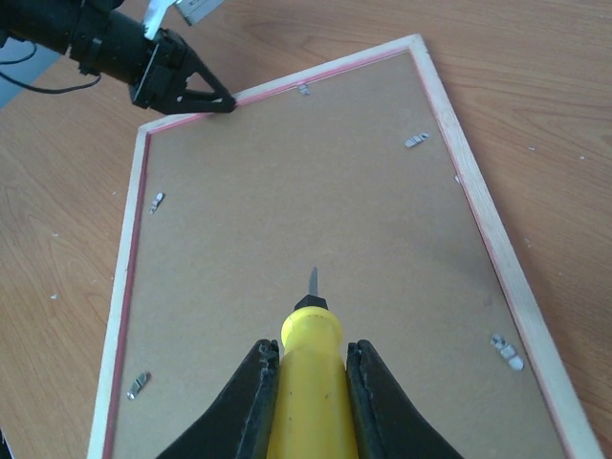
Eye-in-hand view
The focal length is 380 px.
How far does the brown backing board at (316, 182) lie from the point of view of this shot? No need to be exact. ~14 in
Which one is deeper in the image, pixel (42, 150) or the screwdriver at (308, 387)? Pixel (42, 150)
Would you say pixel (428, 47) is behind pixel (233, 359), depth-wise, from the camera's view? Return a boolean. True
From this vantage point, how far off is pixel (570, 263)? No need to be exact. ~10 in
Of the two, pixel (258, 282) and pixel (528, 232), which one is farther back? Pixel (258, 282)
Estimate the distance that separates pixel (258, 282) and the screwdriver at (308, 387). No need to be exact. ~10 in
